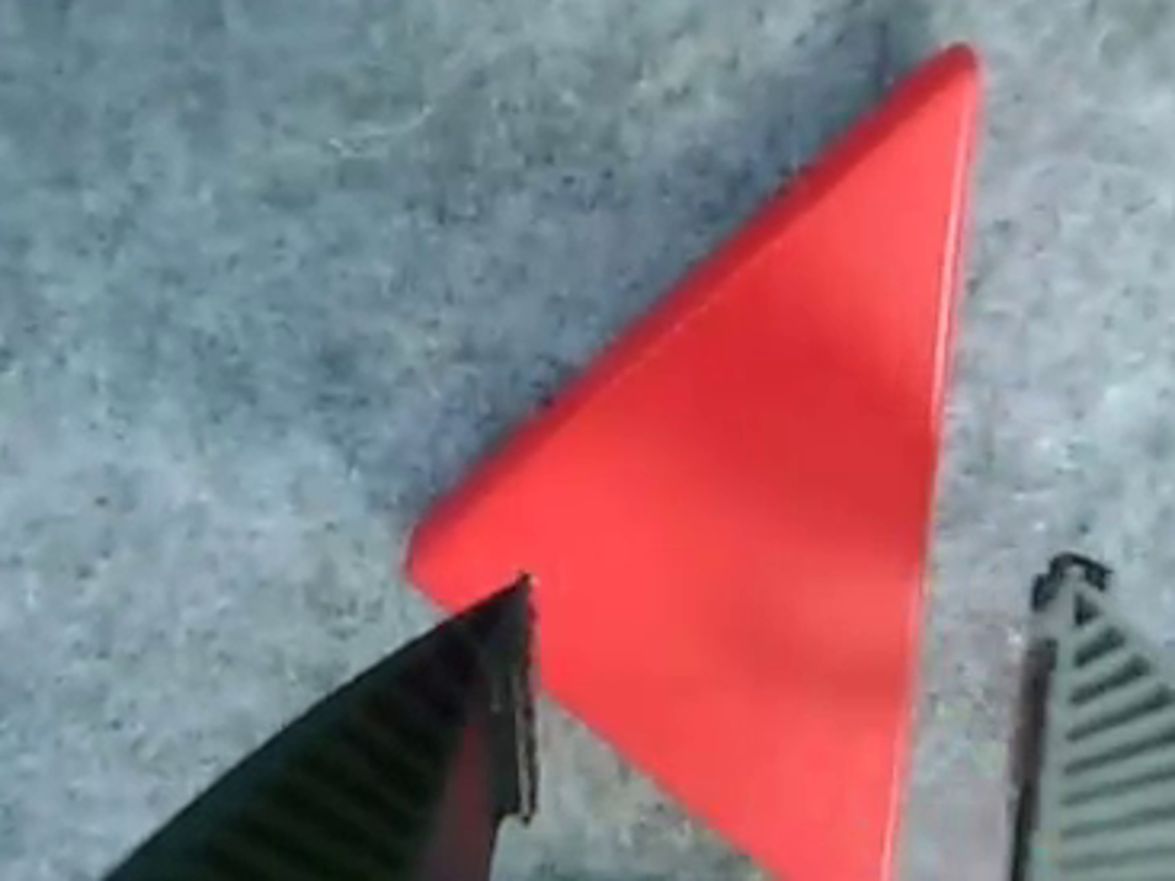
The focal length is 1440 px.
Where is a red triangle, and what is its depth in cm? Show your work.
Location: (715, 507)
Edges: (498, 453), (931, 499)
Size in the image = √((931 − 498)² + (499 − 453)²) = 435 px
Real size ≈ 3.9 cm
Distance from the camera = focal length × real size ÷ size in the image = 1440 × 3.9 ÷ 435 = 12.9 cm
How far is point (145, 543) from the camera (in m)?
0.14
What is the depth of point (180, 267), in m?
0.13
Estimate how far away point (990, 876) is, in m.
0.16
